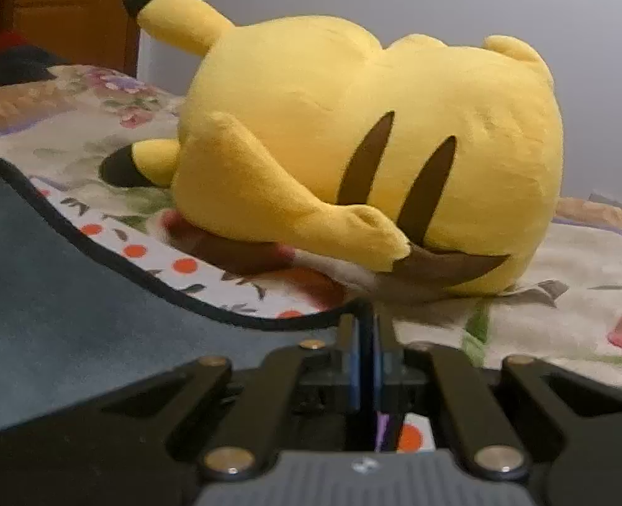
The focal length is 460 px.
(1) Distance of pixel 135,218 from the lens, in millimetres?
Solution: About 455 mm.
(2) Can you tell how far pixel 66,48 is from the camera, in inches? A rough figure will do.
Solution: Pixel 66,48 sits about 55 in away.
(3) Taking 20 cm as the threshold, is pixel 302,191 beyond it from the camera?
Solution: yes
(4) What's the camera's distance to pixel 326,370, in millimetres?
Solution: 99 mm, roughly.
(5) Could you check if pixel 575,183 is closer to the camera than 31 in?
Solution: no
